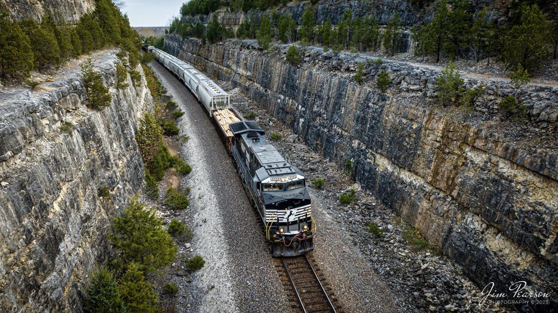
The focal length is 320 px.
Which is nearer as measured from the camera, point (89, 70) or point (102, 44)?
point (89, 70)

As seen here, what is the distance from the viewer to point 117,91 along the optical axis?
20812 mm

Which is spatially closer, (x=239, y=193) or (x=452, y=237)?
(x=452, y=237)

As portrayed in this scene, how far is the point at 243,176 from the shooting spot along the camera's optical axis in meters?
21.6

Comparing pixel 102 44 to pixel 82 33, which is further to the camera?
pixel 102 44

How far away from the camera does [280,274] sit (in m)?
14.8

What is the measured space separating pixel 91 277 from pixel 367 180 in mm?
16210

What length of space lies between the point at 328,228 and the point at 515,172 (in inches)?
362

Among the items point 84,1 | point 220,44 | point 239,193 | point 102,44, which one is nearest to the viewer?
point 239,193

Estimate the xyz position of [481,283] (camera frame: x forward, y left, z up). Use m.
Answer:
(13.48, -8.51, -5.33)

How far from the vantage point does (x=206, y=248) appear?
16875 millimetres

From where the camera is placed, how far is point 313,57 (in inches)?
1211

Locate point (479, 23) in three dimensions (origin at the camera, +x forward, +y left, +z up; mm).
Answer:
(19500, -12203, 8096)

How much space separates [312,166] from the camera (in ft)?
84.4

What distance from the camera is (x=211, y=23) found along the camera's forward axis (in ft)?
196

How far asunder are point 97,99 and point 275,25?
35118 millimetres

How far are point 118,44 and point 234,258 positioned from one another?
27607 millimetres

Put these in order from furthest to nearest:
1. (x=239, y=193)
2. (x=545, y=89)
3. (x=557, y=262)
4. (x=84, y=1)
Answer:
(x=84, y=1) > (x=239, y=193) > (x=545, y=89) > (x=557, y=262)

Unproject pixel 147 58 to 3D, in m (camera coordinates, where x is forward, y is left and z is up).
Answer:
(49.50, 20.29, 15.10)

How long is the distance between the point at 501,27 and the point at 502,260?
13.3 metres

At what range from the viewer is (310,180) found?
23.6 m

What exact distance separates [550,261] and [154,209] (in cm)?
1516

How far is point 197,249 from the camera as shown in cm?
1697
